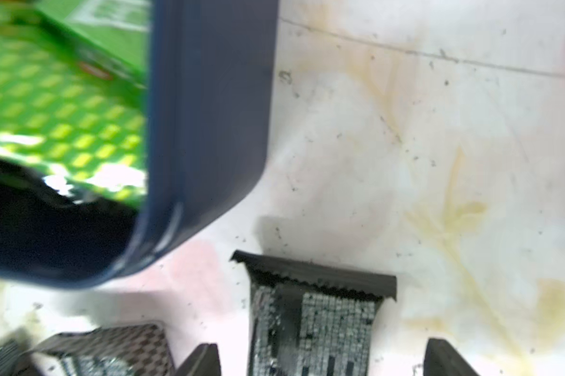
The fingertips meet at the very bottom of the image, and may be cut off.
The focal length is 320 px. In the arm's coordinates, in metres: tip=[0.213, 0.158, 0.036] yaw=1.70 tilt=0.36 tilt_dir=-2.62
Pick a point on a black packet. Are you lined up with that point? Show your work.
Black packet: pixel (315, 304)
Spot straight below the gripper: (325, 334)
Offset right in the picture ≈ -0.003 m
Offset up in the picture ≈ 0.010 m
Picture right, in the arm's axes = (cos(yaw), sin(yaw)) = (cos(1.70), sin(1.70)) = (-0.129, 0.992)
Picture up, in the arm's axes = (-sin(yaw), cos(yaw)) = (-0.992, -0.129)
Move = offset right · picture right + offset up · picture up = -0.003 · (-0.129, 0.992) + 0.010 · (-0.992, -0.129) = (-0.010, -0.004) m
Target = tip + move = (0.213, 0.158) + (-0.010, -0.004) = (0.203, 0.154) m
Distance to move = √((-0.010)² + (-0.004)²) = 0.011 m
Lined up (within 0.02 m)? 0.011 < 0.02, so yes
